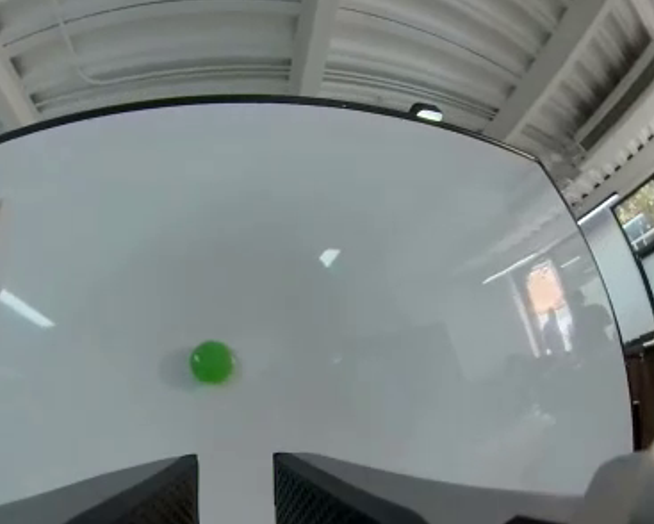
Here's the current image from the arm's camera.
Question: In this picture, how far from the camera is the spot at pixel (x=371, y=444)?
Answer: 17.8 centimetres

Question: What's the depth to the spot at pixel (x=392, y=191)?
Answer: 32.4 centimetres

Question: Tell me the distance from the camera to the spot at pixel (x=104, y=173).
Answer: 21.1 centimetres

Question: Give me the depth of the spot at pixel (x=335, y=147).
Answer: 33.4 centimetres

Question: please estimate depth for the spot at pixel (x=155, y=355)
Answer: 15.2 centimetres

